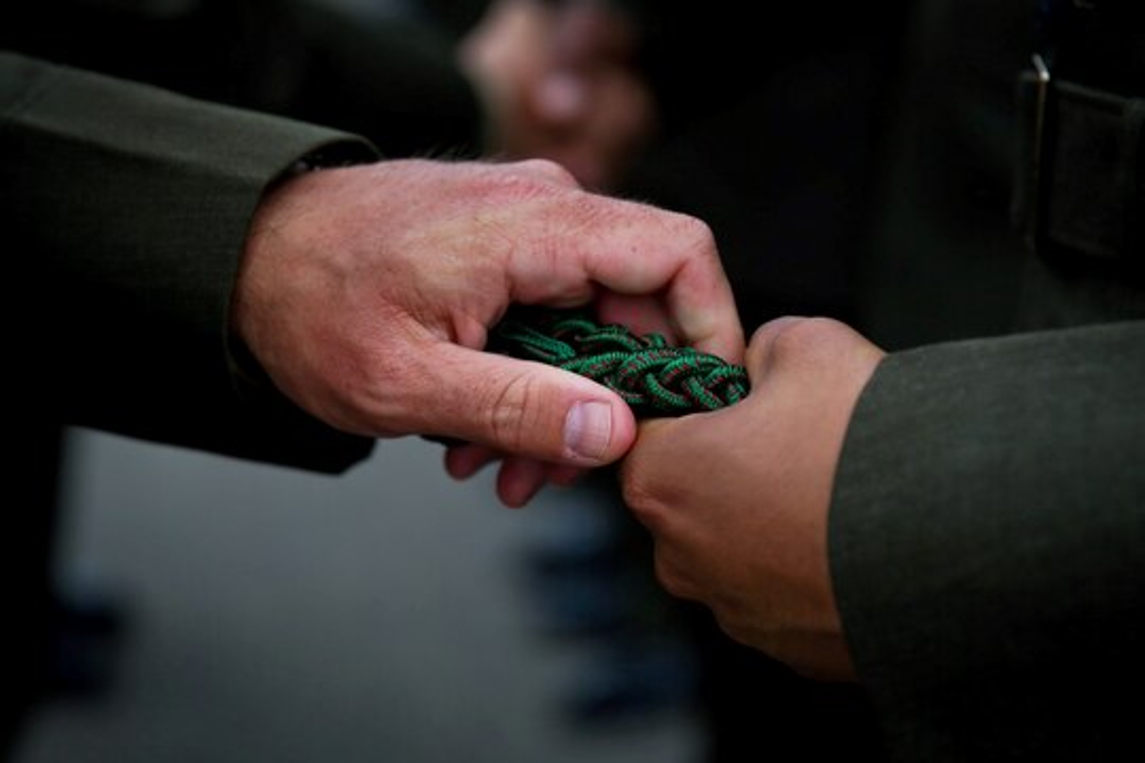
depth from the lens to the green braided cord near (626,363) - 0.67 m
